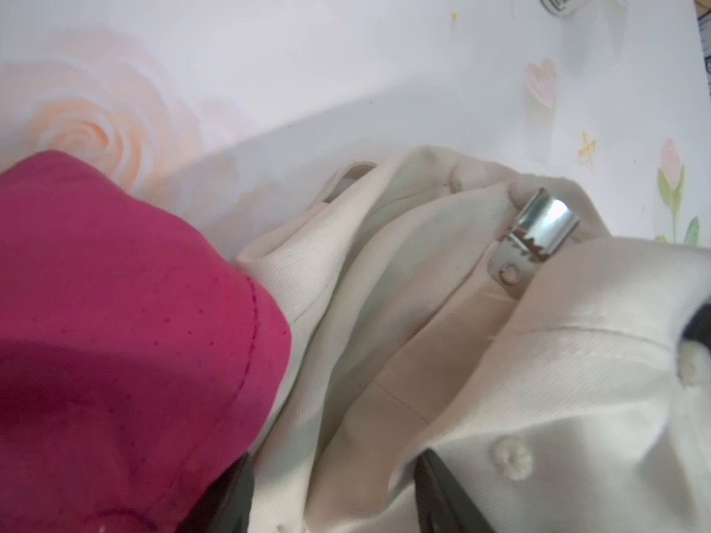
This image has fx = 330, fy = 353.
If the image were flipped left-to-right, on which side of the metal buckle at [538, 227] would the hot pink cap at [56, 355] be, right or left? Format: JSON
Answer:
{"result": "right"}
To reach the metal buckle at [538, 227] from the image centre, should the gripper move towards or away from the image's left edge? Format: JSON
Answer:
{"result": "away from"}
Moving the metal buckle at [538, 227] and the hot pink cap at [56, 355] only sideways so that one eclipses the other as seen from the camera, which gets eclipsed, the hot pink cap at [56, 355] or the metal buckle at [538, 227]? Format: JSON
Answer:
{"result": "the metal buckle"}
